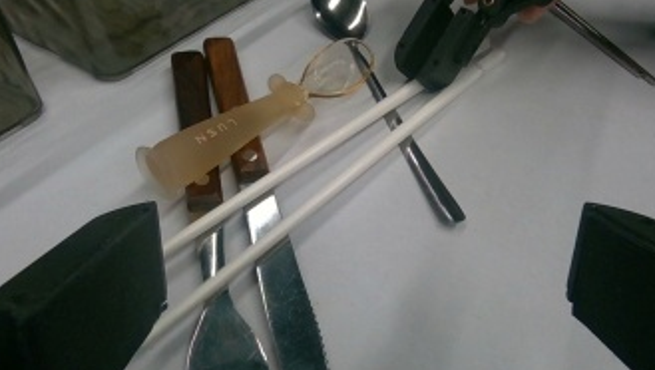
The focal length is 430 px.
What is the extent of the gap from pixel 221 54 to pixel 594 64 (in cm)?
23.2

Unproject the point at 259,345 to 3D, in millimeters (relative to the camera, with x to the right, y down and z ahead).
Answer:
(-21, 50, 134)

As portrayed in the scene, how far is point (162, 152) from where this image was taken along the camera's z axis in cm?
14.9

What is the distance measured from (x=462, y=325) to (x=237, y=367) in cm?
7.7

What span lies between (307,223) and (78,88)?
0.131 m

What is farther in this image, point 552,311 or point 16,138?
point 16,138

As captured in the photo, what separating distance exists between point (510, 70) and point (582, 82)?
1.77 inches

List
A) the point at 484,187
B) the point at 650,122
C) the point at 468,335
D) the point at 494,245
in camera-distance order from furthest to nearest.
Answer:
the point at 650,122 → the point at 484,187 → the point at 494,245 → the point at 468,335

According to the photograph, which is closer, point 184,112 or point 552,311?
point 552,311

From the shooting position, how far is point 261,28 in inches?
10.07

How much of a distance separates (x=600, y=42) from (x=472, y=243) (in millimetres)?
210

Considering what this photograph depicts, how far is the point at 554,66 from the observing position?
0.268 meters

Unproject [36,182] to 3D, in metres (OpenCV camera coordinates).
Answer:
(-0.113, -0.001, 0.167)

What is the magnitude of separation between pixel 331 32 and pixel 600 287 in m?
0.217

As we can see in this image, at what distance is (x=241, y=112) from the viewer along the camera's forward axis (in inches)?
6.86

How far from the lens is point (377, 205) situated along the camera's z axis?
0.179 m

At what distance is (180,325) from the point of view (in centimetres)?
13.7

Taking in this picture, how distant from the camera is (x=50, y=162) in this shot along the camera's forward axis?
0.175 meters

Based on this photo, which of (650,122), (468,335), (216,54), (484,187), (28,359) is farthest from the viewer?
(650,122)

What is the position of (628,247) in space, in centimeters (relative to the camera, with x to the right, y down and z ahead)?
(4.8, 1.0, 6.9)

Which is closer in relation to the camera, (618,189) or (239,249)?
(239,249)

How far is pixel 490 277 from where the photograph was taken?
0.163 metres

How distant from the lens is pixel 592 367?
0.474 feet
